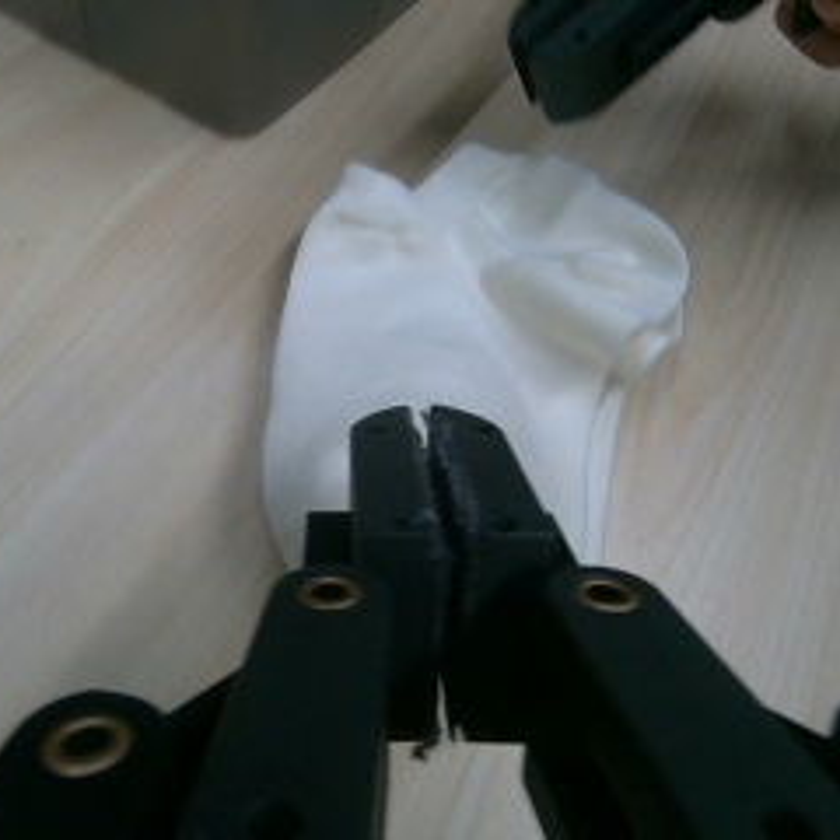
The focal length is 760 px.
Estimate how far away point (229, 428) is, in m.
0.176
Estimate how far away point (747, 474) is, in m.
0.197
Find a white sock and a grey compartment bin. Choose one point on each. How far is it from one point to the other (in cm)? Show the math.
White sock: pixel (484, 295), depth ≈ 18.9 cm
Grey compartment bin: pixel (225, 57), depth ≈ 19.9 cm
Gap across the image ≈ 9.3 cm
Depth gap = 19.9 - 18.9 = 1.0 cm
Straight-line distance = √(gap across the image² + depth gap²) = √(9.3² + 1.0²) = 9.4 cm
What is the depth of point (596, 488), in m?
0.181
